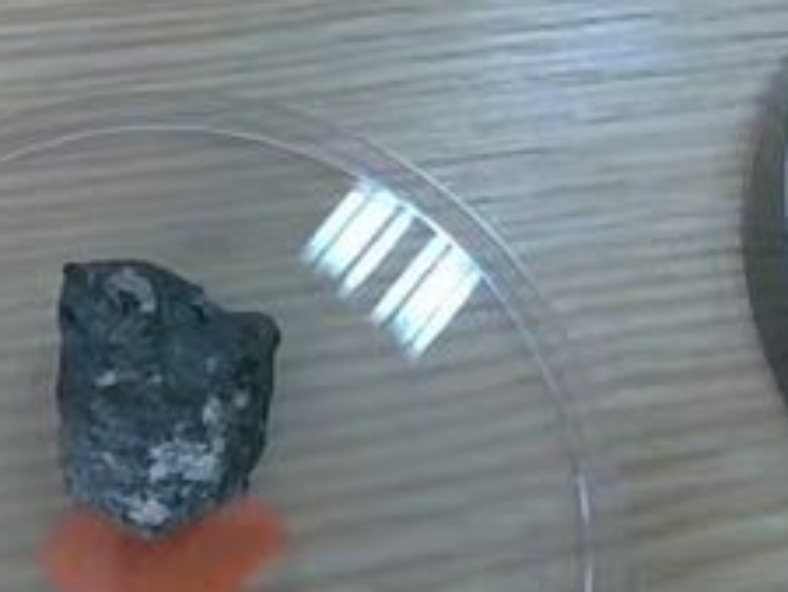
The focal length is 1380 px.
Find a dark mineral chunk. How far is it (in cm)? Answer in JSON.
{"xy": [169, 373], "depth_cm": 14.1}
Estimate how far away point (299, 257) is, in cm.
15.9
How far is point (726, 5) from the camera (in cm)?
17.0
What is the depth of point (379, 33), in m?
0.167
